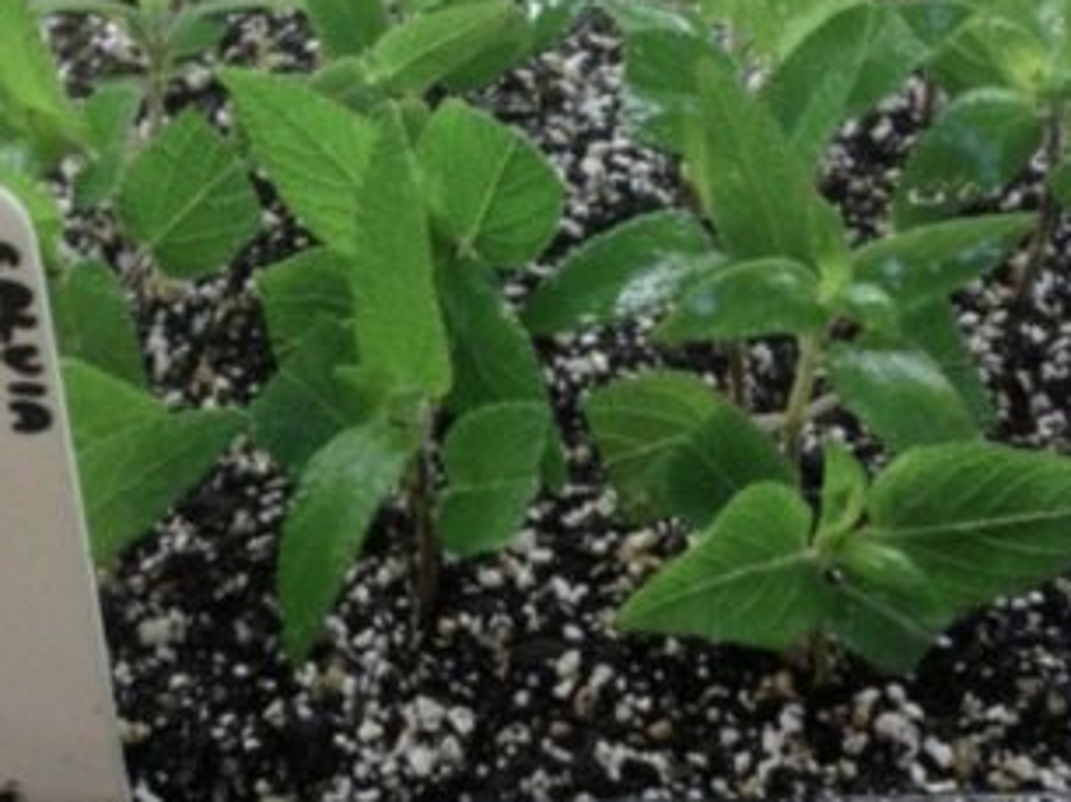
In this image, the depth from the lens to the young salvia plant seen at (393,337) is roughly 53.3 centimetres.
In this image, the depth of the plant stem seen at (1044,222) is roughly 64.6 centimetres.
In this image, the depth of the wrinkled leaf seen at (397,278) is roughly 52.8 centimetres.
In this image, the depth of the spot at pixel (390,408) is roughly 54.5 centimetres.
